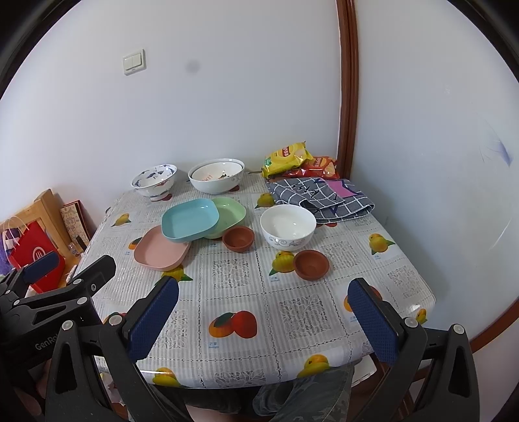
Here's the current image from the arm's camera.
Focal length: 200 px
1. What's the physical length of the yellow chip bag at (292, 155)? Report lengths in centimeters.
approximately 17.1 cm
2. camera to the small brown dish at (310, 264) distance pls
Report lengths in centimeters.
approximately 39.5 cm
